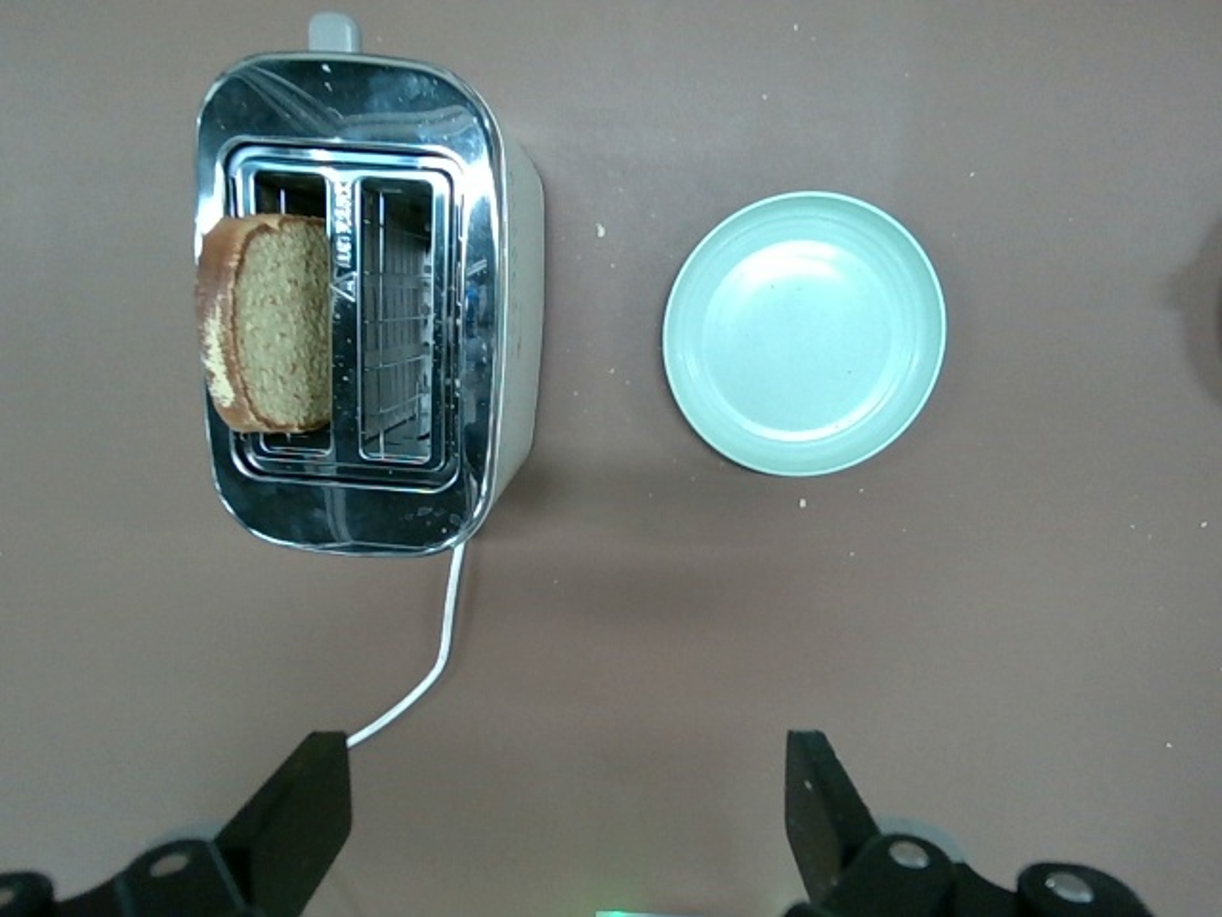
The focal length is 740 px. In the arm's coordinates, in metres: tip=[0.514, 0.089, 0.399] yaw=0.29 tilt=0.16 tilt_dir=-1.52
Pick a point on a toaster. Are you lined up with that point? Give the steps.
Toaster: at (487, 285)
Where the gripper would land: (623, 416)
Gap right in the image: about -0.059 m
Gap up in the image: about 0.099 m
Image right, in the arm's axes = (cos(yaw), sin(yaw)) = (cos(0.29), sin(0.29)) = (0.958, 0.286)
Image up, in the arm's axes = (-sin(yaw), cos(yaw)) = (-0.286, 0.958)
Move = gap right * image right + gap up * image up = -0.059 * (0.958, 0.286) + 0.099 * (-0.286, 0.958) = (-0.085, 0.078) m
New position = tip + move = (0.514, 0.089) + (-0.085, 0.078) = (0.429, 0.167) m
Distance to move = sqrt((-0.085)^2 + 0.078^2) = 0.115 m
Lined up (within 0.02 m)? 0.115 >= 0.02, so no
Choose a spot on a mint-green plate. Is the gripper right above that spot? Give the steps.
Mint-green plate: at (802, 331)
Where the gripper would land: (623, 416)
Gap right in the image: about 0.131 m
Gap up in the image: about 0.061 m
Image right, in the arm's axes = (cos(yaw), sin(yaw)) = (cos(0.29), sin(0.29)) = (0.958, 0.286)
Image up, in the arm's axes = (-sin(yaw), cos(yaw)) = (-0.286, 0.958)
Move = gap right * image right + gap up * image up = 0.131 * (0.958, 0.286) + 0.061 * (-0.286, 0.958) = (0.108, 0.096) m
New position = tip + move = (0.514, 0.089) + (0.108, 0.096) = (0.622, 0.185) m
Distance to move = sqrt(0.108^2 + 0.096^2) = 0.144 m
Lined up (within 0.02 m)? 0.144 >= 0.02, so no
